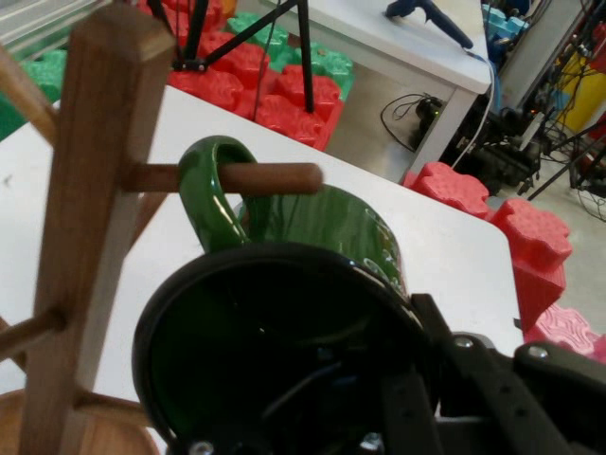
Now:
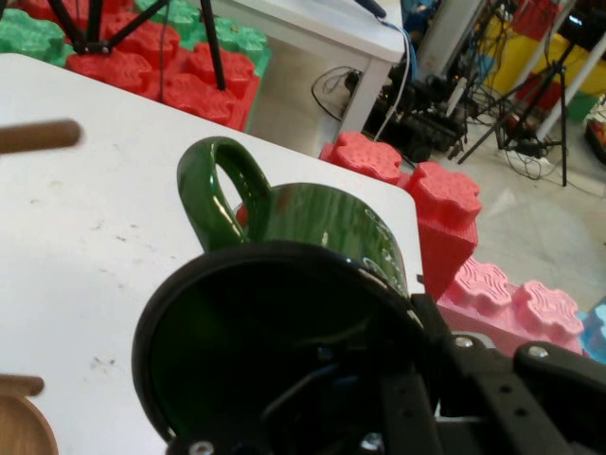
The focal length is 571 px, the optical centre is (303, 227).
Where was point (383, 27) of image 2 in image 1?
[469, 58]
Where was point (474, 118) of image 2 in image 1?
[547, 154]
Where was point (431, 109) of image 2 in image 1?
[504, 142]
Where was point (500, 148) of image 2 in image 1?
[572, 187]
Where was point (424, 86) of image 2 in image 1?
[498, 119]
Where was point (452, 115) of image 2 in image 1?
[525, 149]
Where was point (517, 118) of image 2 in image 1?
[591, 158]
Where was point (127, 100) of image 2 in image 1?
[225, 119]
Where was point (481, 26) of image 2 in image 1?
[562, 61]
